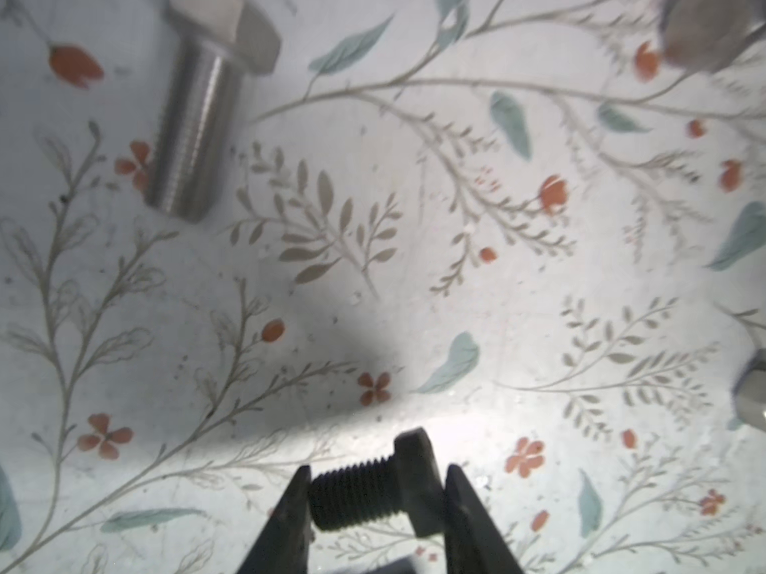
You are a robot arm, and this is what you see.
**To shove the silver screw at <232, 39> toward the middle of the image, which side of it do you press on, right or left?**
Left.

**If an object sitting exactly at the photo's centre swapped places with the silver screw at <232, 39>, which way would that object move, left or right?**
Left.

